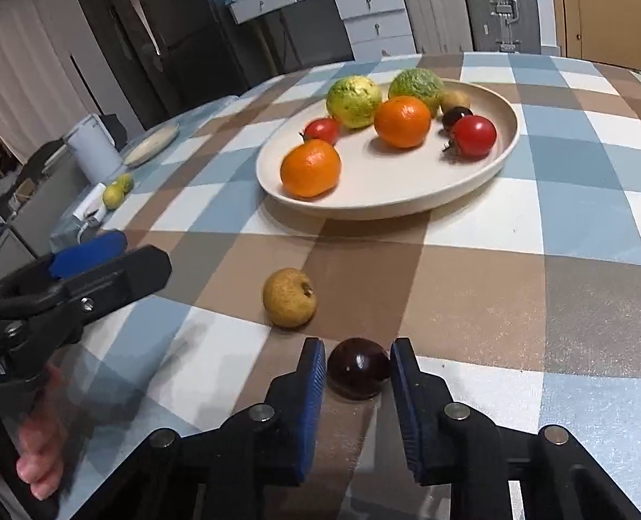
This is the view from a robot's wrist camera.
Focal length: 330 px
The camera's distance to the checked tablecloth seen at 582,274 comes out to 144 millimeters.
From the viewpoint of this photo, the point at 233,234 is 280 millimeters away.
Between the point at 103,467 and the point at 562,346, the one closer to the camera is the point at 562,346.
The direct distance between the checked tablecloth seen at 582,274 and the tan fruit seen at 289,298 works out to 166 millimeters.
